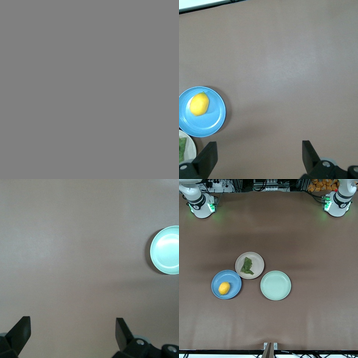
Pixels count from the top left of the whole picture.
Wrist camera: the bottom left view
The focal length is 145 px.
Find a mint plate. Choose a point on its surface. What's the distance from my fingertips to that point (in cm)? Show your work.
Where the fingertips would meet: pixel (73, 324), depth ~ 16.4 cm
Mint plate: pixel (173, 249), depth ~ 60.5 cm
Forward = object depth - fingertip depth = 60.5 - 16.4 = 44.1 cm
Right of the fingertips ~ 39.5 cm
Down from the fingertips ~ -14.9 cm
Straight-line distance = sqrt(forward**2 + right**2 + down**2) = sqrt(44.1**2 + 39.5**2 + (-14.9)**2) = 61.0 cm
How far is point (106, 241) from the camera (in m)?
0.613
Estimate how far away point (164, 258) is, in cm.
61.0
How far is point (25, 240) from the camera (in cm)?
61.8
